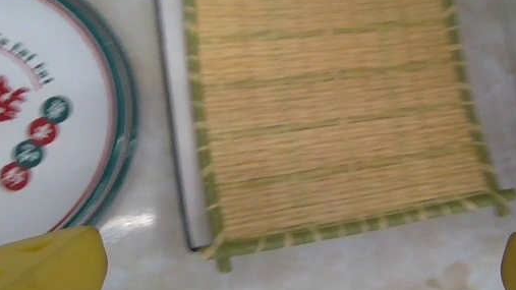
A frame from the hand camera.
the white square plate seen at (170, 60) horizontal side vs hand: left
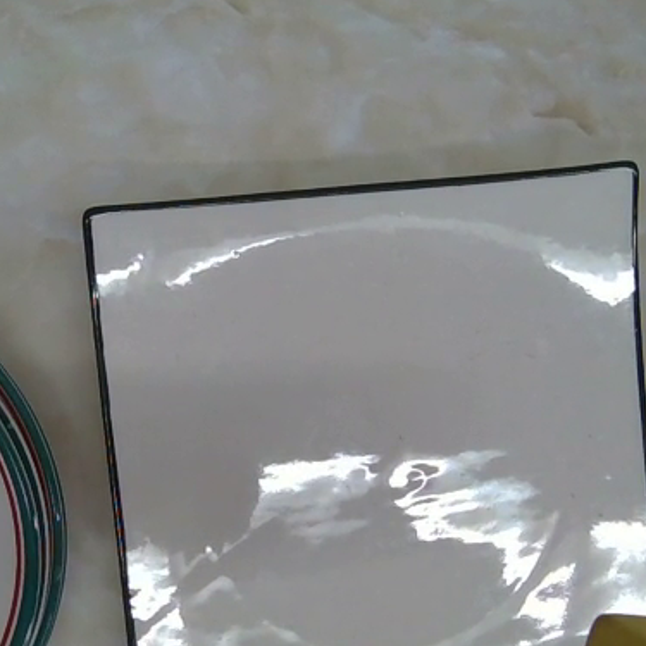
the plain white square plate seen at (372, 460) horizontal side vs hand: right
